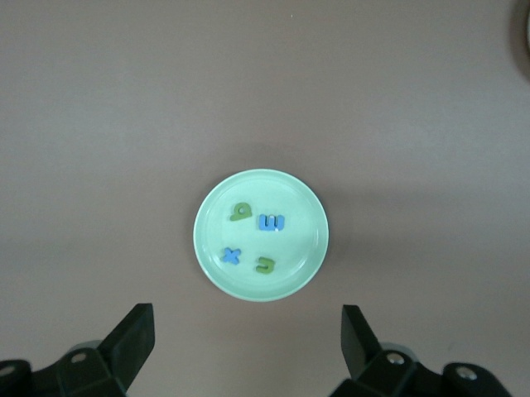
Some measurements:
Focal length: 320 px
Side to side, the width of the green plate seen at (x=262, y=235) is about 19.8 cm.
Relative to the camera, the green plate seen at (x=262, y=235) sits at a depth of 49.5 cm.
